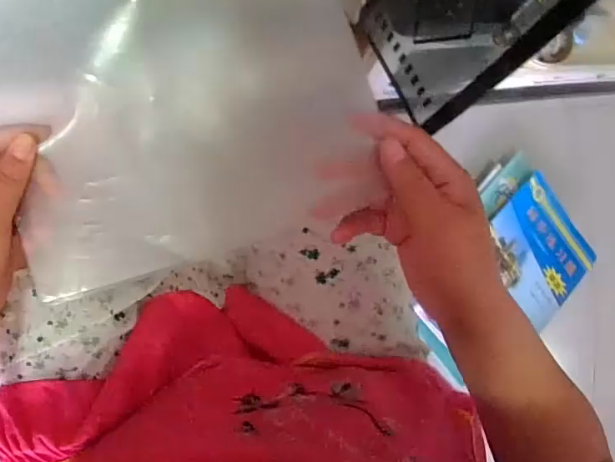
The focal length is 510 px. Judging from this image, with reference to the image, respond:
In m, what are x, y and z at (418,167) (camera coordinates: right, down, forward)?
(0.065, -0.034, 0.288)

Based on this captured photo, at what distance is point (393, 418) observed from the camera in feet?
1.14

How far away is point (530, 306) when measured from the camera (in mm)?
840

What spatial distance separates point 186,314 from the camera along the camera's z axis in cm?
45.6

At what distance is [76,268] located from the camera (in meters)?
0.28

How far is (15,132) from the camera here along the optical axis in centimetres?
25.7

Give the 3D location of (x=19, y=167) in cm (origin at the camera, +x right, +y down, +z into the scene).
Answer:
(-16.6, -3.6, 26.2)

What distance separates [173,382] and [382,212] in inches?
8.46

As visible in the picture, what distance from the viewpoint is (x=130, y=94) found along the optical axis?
27.0cm

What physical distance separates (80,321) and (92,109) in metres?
0.18

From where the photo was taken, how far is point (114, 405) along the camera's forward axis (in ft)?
1.19

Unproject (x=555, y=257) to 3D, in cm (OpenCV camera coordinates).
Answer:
(46.3, 5.5, 85.8)

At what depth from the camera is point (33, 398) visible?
35.1 centimetres

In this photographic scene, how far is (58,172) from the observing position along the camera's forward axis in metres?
0.28
